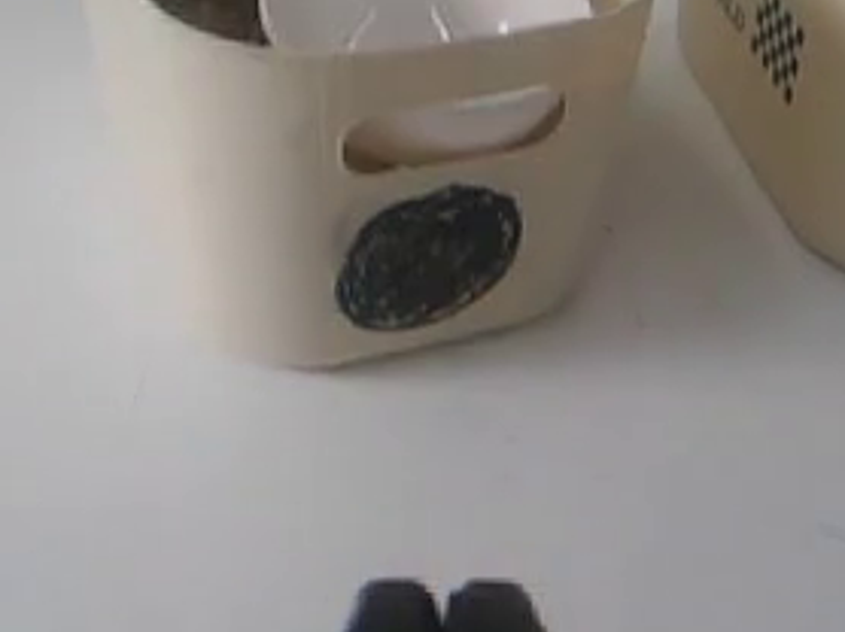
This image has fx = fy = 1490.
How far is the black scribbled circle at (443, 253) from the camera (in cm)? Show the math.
Physical size ≈ 6.8 cm
Opposite edges: (336, 290), (520, 228)
Apparent size = √((520 − 336)² + (290 − 228)²) = 194 px
Distance = focal length × physical size / apparent size = 1490 × 6.8 / 194 = 52.2 cm
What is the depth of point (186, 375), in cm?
53.7
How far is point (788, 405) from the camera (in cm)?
54.2
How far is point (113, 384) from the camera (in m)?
0.53
